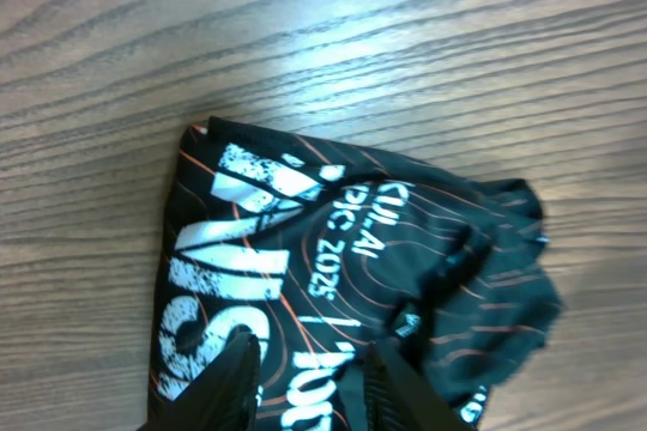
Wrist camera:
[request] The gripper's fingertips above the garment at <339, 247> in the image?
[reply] No.
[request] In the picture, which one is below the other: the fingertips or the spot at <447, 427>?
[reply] The spot at <447, 427>.
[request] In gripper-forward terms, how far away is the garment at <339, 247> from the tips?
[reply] ~0.09 meters.
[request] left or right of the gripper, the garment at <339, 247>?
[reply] Right.
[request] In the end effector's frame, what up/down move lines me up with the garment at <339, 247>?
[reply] Down by 0.02 meters.
